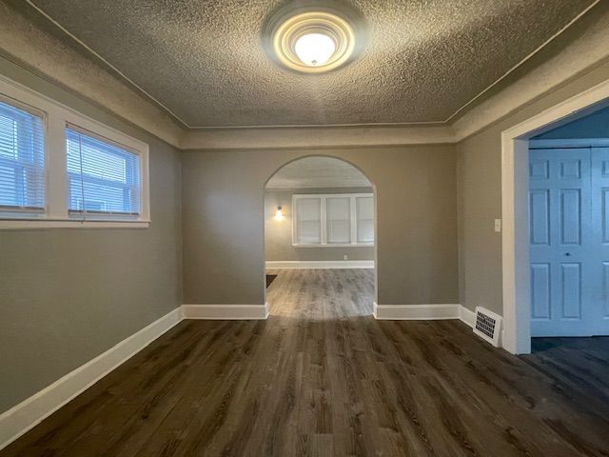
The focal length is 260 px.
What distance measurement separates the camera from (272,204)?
813 cm

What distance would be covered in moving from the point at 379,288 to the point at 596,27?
9.26ft

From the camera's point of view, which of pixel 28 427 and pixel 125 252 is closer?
pixel 28 427

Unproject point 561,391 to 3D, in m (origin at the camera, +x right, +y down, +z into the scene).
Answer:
(1.88, 1.19, 1.90)

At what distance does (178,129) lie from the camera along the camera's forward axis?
10.6 feet

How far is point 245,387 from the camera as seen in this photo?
78.8 inches

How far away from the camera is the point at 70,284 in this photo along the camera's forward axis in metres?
1.89

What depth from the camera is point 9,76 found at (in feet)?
4.99

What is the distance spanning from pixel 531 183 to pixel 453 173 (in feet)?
2.61

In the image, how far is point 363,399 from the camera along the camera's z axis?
184 cm

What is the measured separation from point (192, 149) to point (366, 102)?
2243 mm

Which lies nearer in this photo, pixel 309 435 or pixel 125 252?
pixel 309 435

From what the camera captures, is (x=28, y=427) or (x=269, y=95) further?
(x=269, y=95)

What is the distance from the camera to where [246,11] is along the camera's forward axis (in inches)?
56.5

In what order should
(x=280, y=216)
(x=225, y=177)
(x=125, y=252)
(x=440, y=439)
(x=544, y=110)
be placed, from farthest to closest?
(x=280, y=216)
(x=225, y=177)
(x=125, y=252)
(x=544, y=110)
(x=440, y=439)

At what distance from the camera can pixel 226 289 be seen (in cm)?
345

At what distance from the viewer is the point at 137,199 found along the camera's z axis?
8.75 ft

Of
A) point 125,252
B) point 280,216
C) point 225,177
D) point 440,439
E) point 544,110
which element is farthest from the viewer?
point 280,216

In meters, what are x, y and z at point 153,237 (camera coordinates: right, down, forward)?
(-1.67, 0.10, 2.87)

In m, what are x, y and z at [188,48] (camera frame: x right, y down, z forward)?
(-0.76, -1.19, 1.71)

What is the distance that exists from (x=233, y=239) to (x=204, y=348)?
135 cm

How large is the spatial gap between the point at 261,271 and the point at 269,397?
68.0 inches

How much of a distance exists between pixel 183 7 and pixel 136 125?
60.9 inches
